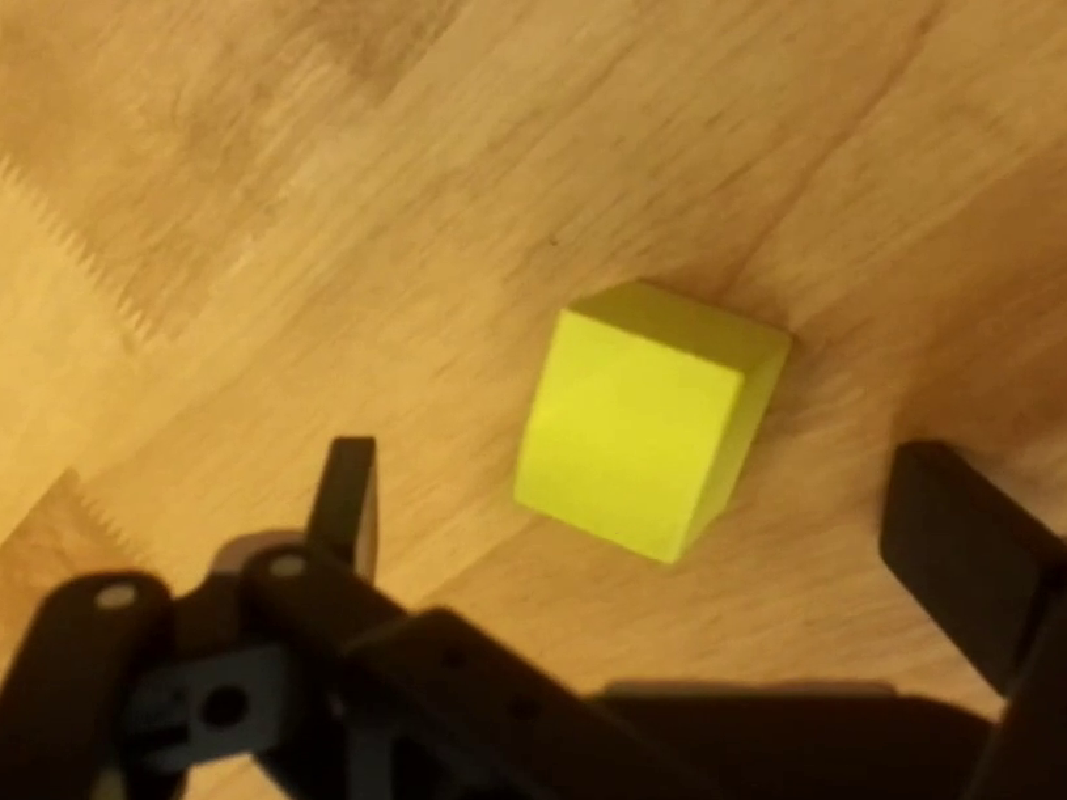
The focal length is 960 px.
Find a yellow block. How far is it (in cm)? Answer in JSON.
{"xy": [635, 427], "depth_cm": 14.1}
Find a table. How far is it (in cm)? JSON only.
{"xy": [198, 83], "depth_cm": 18.7}
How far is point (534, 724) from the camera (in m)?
0.082
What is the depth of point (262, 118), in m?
0.184
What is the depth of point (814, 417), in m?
0.161
